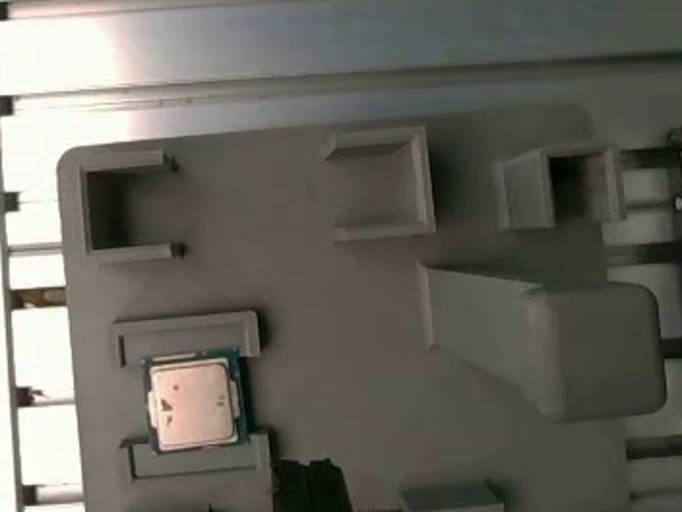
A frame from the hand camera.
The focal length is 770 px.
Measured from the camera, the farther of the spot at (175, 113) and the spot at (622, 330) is the spot at (175, 113).
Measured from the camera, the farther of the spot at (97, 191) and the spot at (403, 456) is the spot at (403, 456).
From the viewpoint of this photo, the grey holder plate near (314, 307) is 0.311 m away.
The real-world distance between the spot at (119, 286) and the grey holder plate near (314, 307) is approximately 0.079 m.
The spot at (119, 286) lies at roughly 0.301 m from the camera.
